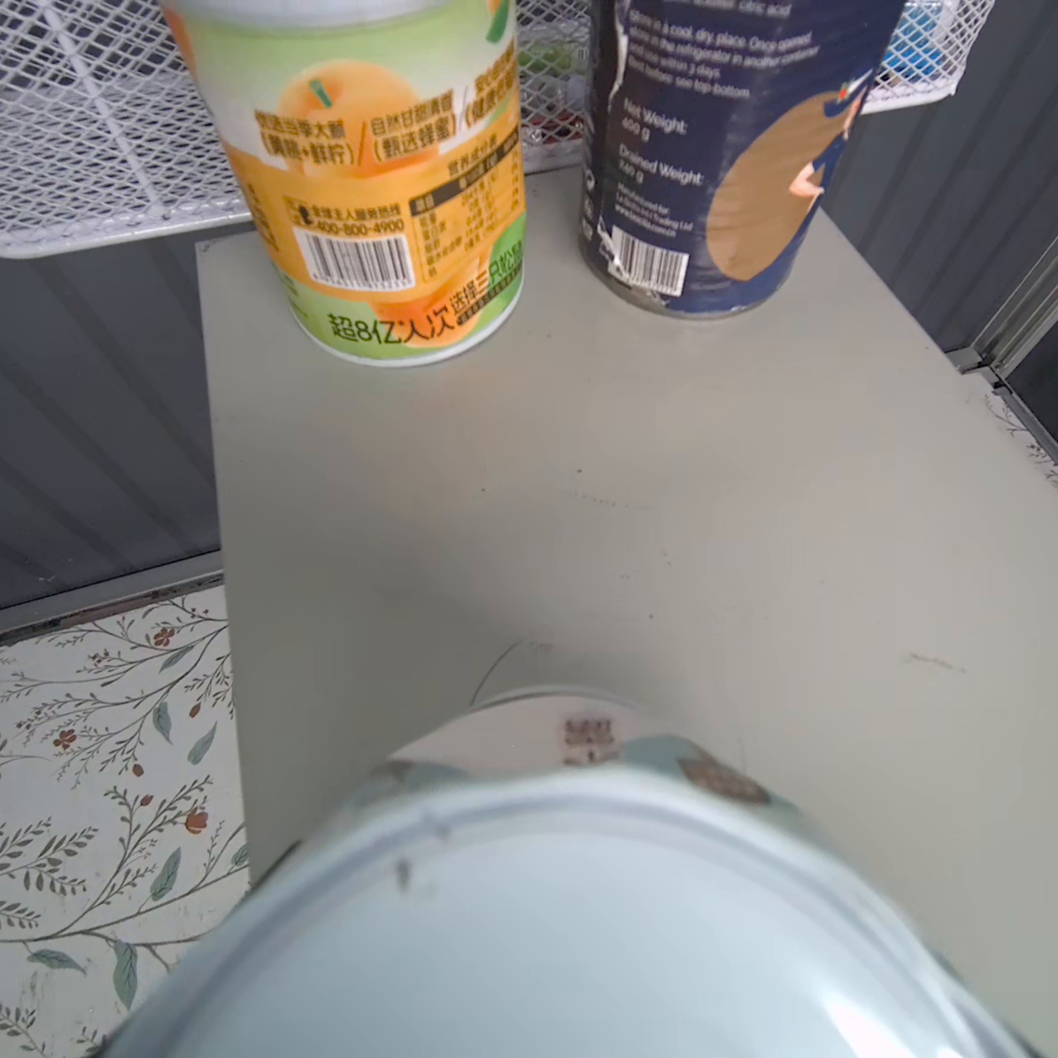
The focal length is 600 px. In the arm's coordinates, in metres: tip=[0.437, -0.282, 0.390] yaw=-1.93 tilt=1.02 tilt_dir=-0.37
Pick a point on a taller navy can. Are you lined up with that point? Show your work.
Taller navy can: pixel (729, 86)
Going straight down, the gripper lands at: (549, 886)
Error right in the image ≈ 0.040 m
Error up in the image ≈ 0.139 m
Image right, in the arm's axes = (cos(yaw), sin(yaw)) = (cos(-1.93), sin(-1.93)) = (-0.352, -0.936)
Image up, in the arm's axes = (-sin(yaw), cos(yaw)) = (0.936, -0.352)
Move = error right × image right + error up × image up = 0.040 × (-0.352, -0.936) + 0.139 × (0.936, -0.352) = (0.116, -0.086) m
New position = tip + move = (0.437, -0.282) + (0.116, -0.086) = (0.553, -0.368) m
Distance to move = √(0.116² + (-0.086)²) = 0.144 m
Lined up (within 0.02 m)? 0.144 ≥ 0.02, so no
